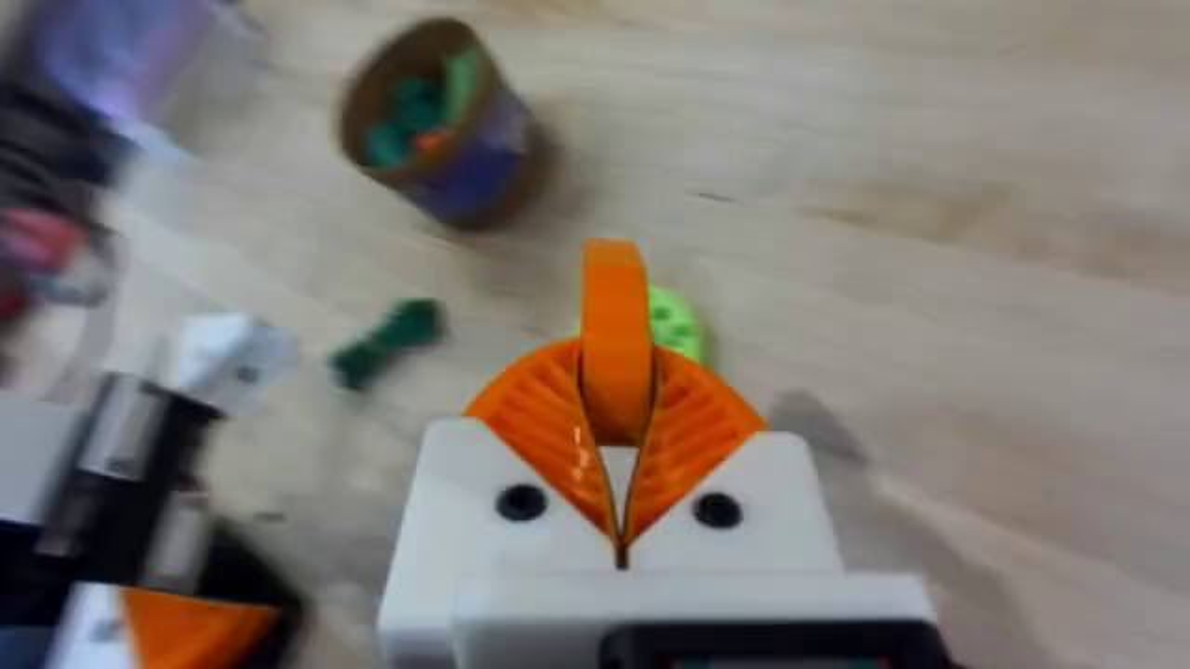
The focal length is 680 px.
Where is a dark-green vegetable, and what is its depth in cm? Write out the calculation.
Pixel: (387, 342)
Edge pixels: (337, 376), (440, 306)
Apparent size = √((440 − 337)² + (376 − 306)²) = 125 px
Real size ≈ 9.8 cm
Distance from the camera = focal length × real size / apparent size = 680 × 9.8 / 125 = 53.3 cm
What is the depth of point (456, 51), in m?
0.53
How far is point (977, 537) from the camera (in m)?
0.32
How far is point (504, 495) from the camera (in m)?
0.14
